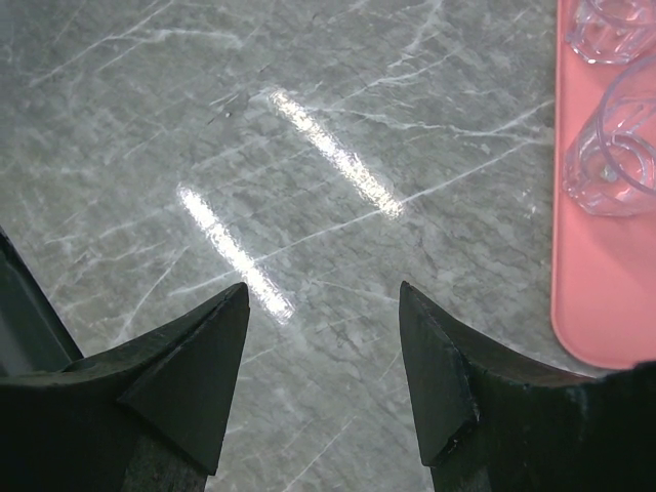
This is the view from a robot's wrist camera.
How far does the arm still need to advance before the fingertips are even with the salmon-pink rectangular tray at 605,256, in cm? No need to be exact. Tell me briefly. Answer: Roughly 10 centimetres ahead of the tips.
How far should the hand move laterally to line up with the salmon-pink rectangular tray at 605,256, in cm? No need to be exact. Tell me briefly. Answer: It's 20 centimetres right.
